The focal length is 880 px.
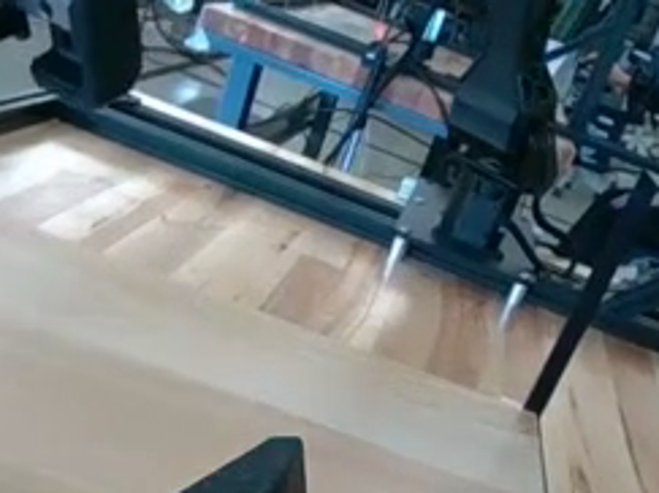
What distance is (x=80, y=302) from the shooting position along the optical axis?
39.8cm

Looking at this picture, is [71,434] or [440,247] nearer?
[71,434]

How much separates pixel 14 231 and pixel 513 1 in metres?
0.395

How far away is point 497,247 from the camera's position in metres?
0.772

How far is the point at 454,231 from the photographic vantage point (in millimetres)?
768

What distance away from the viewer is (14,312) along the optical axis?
1.222 ft

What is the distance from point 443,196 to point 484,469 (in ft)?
1.441

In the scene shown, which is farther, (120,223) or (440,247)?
(440,247)

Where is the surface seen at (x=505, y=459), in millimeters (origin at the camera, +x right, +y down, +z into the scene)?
(79, 96, 383)

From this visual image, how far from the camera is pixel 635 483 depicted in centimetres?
50.6

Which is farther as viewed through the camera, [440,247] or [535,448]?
[440,247]

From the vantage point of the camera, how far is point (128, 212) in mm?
673

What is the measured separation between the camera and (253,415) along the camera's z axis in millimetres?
350

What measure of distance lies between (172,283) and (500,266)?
40.2 centimetres

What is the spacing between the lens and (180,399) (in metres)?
0.344

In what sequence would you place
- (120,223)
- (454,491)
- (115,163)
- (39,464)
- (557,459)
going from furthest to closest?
(115,163) → (120,223) → (557,459) → (454,491) → (39,464)

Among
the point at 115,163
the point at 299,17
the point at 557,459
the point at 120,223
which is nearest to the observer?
the point at 557,459

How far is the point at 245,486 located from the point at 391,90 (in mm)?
1841

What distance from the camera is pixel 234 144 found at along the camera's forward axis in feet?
2.956

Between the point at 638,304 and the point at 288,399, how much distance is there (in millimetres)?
516

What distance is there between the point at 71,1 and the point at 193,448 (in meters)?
0.154

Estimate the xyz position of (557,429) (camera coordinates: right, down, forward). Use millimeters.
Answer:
(148, 119, 550)

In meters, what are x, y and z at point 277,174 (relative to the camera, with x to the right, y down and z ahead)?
(-0.046, -0.066, 0.853)
